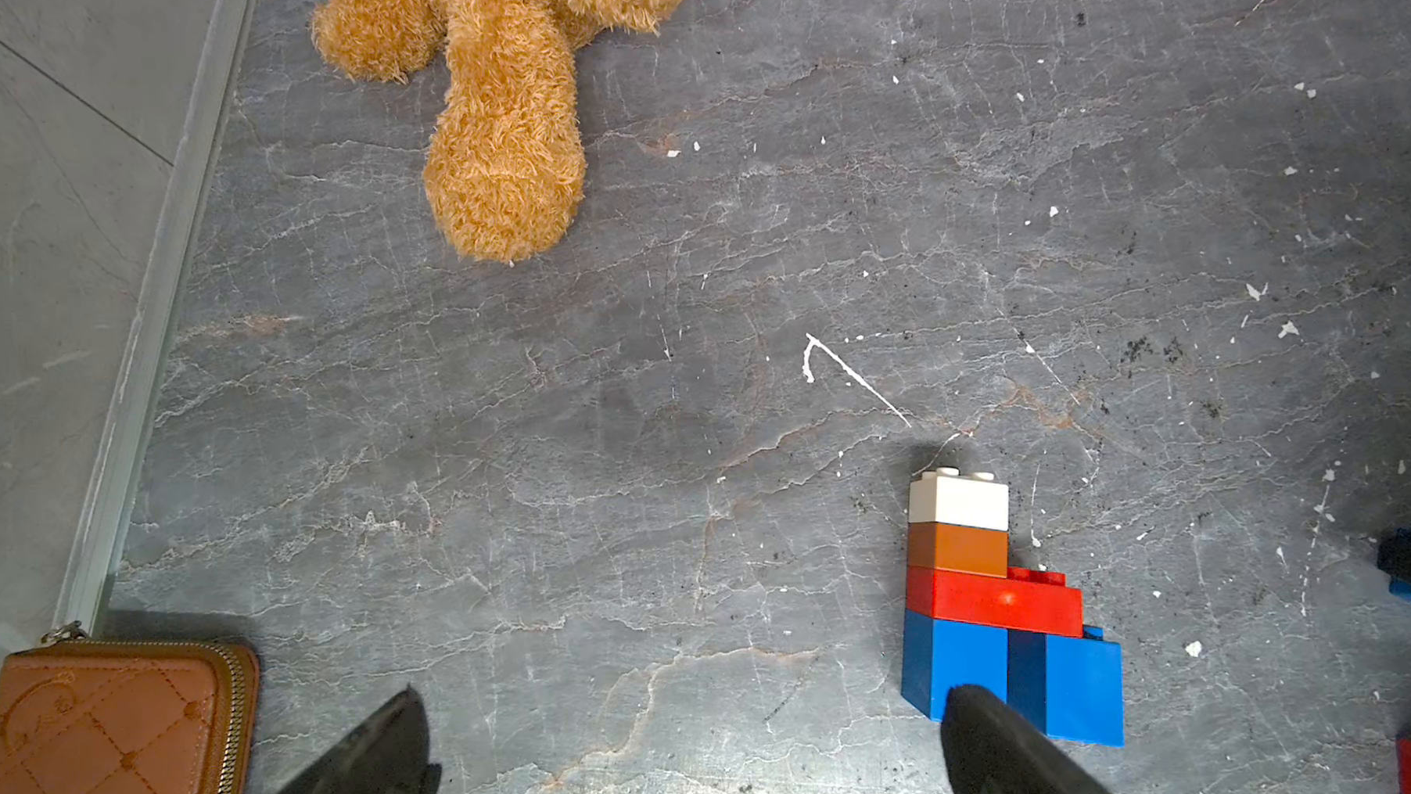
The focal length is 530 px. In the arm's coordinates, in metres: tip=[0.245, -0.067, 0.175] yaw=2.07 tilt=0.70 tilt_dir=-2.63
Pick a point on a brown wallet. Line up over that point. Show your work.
Brown wallet: pixel (116, 742)
Going straight down, the gripper lands at: (695, 626)
Gap right in the image ~ -0.245 m
Gap up in the image ~ -0.040 m
Image right, in the arm's axes = (cos(yaw), sin(yaw)) = (cos(2.07), sin(2.07)) = (-0.479, 0.878)
Image up, in the arm's axes = (-sin(yaw), cos(yaw)) = (-0.878, -0.479)
Move = gap right * image right + gap up * image up = -0.245 * (-0.479, 0.878) + (-0.040) * (-0.878, -0.479) = (0.152, -0.196) m
New position = tip + move = (0.245, -0.067) + (0.152, -0.196) = (0.397, -0.263) m
Distance to move = sqrt(0.152**2 + (-0.196)**2) = 0.248 m
Lined up before moving (within 0.02 m)? 0.248 >= 0.02, so no
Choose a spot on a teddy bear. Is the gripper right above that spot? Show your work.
Teddy bear: pixel (502, 175)
Going straight down, the gripper lands at: (695, 626)
Gap right in the image ~ -0.086 m
Gap up in the image ~ 0.188 m
Image right, in the arm's axes = (cos(yaw), sin(yaw)) = (cos(2.07), sin(2.07)) = (-0.479, 0.878)
Image up, in the arm's axes = (-sin(yaw), cos(yaw)) = (-0.878, -0.479)
Move = gap right * image right + gap up * image up = -0.086 * (-0.479, 0.878) + 0.188 * (-0.878, -0.479) = (-0.124, -0.166) m
New position = tip + move = (0.245, -0.067) + (-0.124, -0.166) = (0.121, -0.233) m
Distance to move = sqrt((-0.124)**2 + (-0.166)**2) = 0.207 m
Lined up (within 0.02 m)? 0.207 >= 0.02, so no
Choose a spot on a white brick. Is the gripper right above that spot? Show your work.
White brick: pixel (967, 501)
Going straight down, the gripper lands at: (695, 626)
Gap right in the image ~ 0.121 m
Gap up in the image ~ 0.053 m
Image right, in the arm's axes = (cos(yaw), sin(yaw)) = (cos(2.07), sin(2.07)) = (-0.479, 0.878)
Image up, in the arm's axes = (-sin(yaw), cos(yaw)) = (-0.878, -0.479)
Move = gap right * image right + gap up * image up = 0.121 * (-0.479, 0.878) + 0.053 * (-0.878, -0.479) = (-0.104, 0.081) m
New position = tip + move = (0.245, -0.067) + (-0.104, 0.081) = (0.141, 0.014) m
Distance to move = sqrt((-0.104)**2 + 0.081**2) = 0.132 m
Lined up (within 0.02 m)? 0.132 >= 0.02, so no
